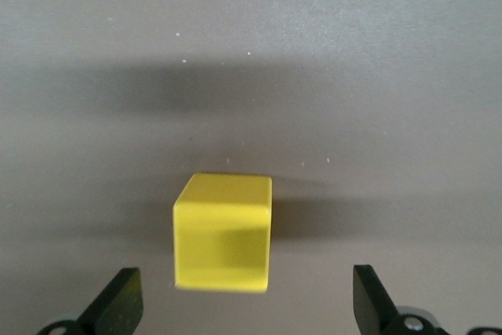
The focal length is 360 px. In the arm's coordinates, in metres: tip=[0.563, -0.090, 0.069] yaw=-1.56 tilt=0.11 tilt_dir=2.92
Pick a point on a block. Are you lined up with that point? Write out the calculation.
Block: at (223, 210)
Where the gripper would land: (251, 247)
Offset right in the picture ≈ -0.014 m
Offset up in the picture ≈ 0.021 m
Picture right, in the arm's axes = (cos(yaw), sin(yaw)) = (cos(-1.56), sin(-1.56)) = (0.011, -1.000)
Picture up, in the arm's axes = (-sin(yaw), cos(yaw)) = (1.000, 0.011)
Move = offset right × picture right + offset up × picture up = -0.014 × (0.011, -1.000) + 0.021 × (1.000, 0.011) = (0.021, 0.014) m
Goal = tip + move = (0.563, -0.090) + (0.021, 0.014) = (0.584, -0.076) m
Distance to move = √(0.021² + 0.014²) = 0.025 m
Lined up (within 0.02 m)? 0.025 ≥ 0.02, so no
